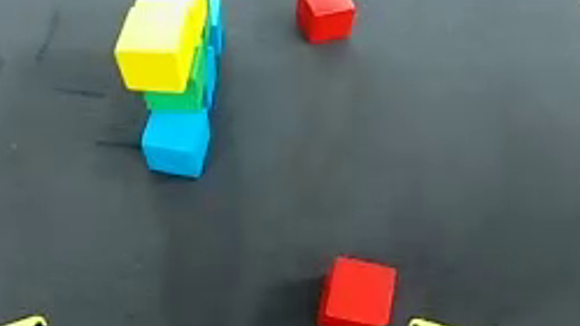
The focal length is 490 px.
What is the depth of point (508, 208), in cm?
26.6
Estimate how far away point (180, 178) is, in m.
0.286
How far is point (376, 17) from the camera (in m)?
0.350
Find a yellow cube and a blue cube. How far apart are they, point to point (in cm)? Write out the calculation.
Yellow cube: pixel (152, 50), depth ≈ 21.9 cm
Blue cube: pixel (173, 143), depth ≈ 26.3 cm
Gap across the image ≈ 4.2 cm
Depth gap = 26.3 - 21.9 = 4.4 cm
Total distance = √(gap across the image² + depth gap²) = √(4.2² + 4.4²) = 6.1 cm
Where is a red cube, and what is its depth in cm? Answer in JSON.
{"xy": [359, 287], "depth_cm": 21.8}
